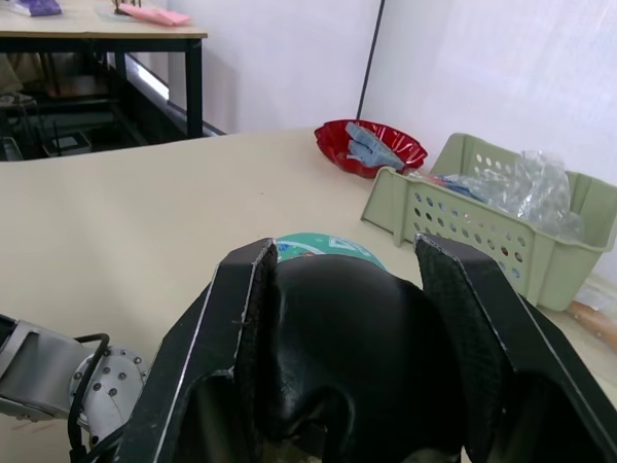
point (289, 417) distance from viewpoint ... 2.5 in
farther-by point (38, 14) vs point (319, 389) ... 45.6 in
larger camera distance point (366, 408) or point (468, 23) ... Point (468, 23)
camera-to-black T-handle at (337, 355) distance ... 2.6 in
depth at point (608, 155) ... 26.3 in
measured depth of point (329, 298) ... 2.9 in
